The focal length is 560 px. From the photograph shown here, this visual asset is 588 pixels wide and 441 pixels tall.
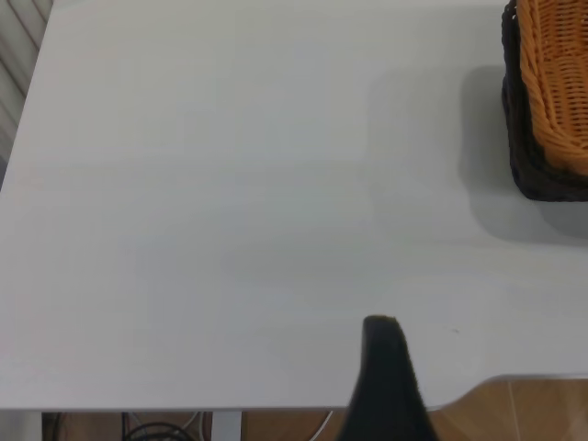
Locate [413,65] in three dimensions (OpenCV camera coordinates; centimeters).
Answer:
(12.1, -17.3, 60.5)

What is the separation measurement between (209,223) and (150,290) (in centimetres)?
8.1

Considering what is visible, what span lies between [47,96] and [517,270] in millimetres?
498

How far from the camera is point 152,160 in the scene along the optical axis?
55.8cm

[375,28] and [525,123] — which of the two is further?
[375,28]

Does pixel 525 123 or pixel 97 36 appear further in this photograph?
pixel 97 36

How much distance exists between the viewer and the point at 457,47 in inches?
24.21

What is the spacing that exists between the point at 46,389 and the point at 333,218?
0.282m

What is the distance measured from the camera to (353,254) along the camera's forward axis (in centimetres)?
50.8

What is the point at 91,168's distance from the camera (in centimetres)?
55.5

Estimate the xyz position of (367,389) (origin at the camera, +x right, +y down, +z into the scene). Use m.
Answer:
(0.011, 0.027, 0.095)

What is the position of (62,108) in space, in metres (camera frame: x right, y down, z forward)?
(-0.245, -0.123, 0.588)

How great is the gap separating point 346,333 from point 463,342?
0.096m

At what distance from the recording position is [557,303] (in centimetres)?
48.2

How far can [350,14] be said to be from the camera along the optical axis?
2.102 feet

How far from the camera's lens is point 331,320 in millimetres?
480

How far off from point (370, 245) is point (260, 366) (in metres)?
0.146

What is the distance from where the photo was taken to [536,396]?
4.086ft

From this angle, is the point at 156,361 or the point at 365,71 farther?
the point at 365,71

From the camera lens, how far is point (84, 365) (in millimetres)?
467

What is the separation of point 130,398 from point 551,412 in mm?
1064
